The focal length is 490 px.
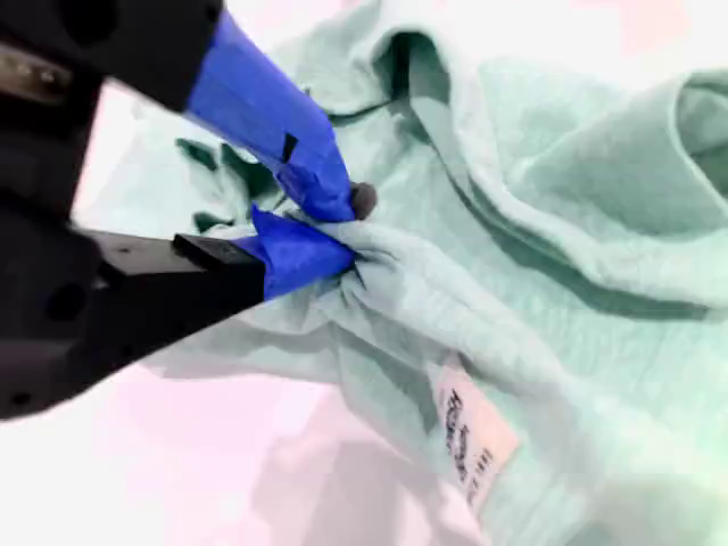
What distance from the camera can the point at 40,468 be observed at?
194mm

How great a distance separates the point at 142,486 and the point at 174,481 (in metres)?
0.014

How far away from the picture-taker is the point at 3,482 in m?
0.198

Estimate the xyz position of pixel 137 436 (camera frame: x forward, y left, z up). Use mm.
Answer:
(184, 93, -70)

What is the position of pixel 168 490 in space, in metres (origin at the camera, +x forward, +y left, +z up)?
(0.168, 0.074, -0.084)

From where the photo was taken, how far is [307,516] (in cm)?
14.4

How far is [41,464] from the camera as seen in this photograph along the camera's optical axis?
0.640ft

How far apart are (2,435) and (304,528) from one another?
6.00 inches

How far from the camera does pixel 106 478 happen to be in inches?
7.12

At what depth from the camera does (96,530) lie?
173mm

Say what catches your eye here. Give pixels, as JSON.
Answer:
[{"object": "tshirt", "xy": [546, 204]}]

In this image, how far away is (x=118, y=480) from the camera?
0.585 feet

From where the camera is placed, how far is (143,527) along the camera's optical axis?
0.165 m

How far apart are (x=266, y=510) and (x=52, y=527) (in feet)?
0.297
